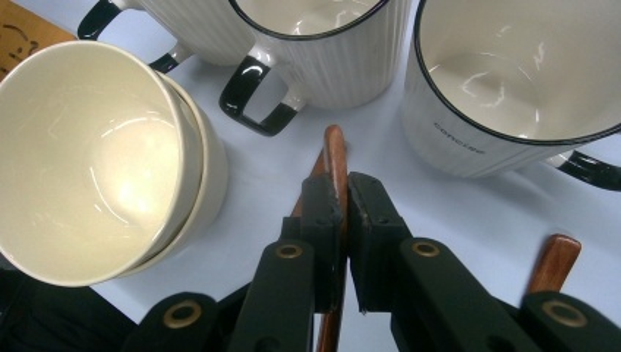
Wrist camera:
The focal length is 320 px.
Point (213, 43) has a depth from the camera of twenty-one centimetres.
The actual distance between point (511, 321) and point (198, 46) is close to twenty-two centimetres.
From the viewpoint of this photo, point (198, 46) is twenty-one centimetres away.
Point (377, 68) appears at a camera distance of seventeen centimetres.
